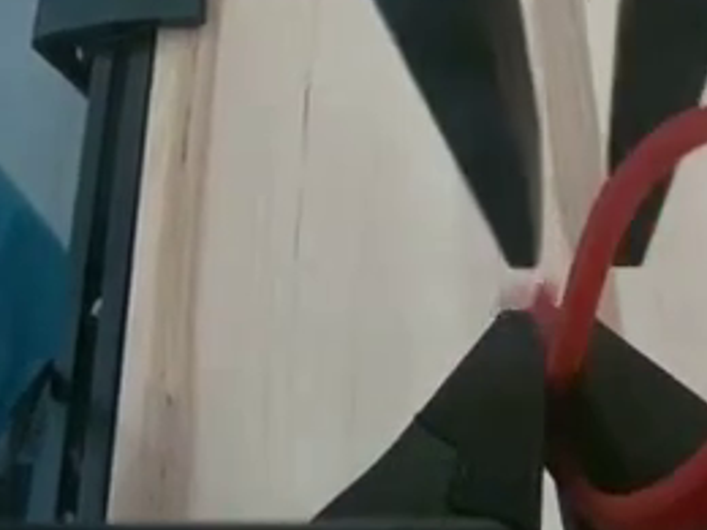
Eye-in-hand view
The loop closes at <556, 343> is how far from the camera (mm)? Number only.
94
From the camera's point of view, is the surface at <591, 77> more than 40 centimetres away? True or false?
False
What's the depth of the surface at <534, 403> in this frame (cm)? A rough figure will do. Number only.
8
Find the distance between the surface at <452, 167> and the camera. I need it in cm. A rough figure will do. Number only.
26
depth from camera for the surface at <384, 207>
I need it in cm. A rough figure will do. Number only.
26
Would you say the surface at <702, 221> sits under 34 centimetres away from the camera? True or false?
True
